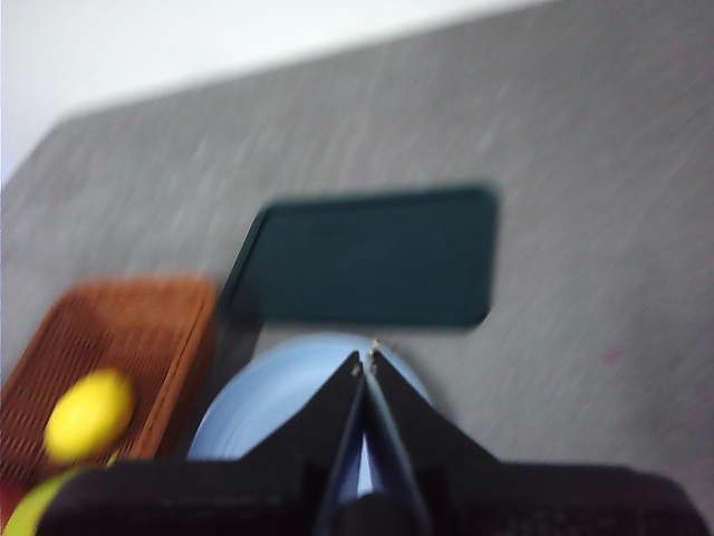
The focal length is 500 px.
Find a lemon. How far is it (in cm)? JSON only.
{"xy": [90, 415], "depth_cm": 42.5}
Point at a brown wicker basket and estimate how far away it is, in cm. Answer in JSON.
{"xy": [147, 326], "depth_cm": 50.0}
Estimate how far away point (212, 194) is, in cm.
63.2
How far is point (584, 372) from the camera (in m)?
0.350
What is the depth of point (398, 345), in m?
0.412
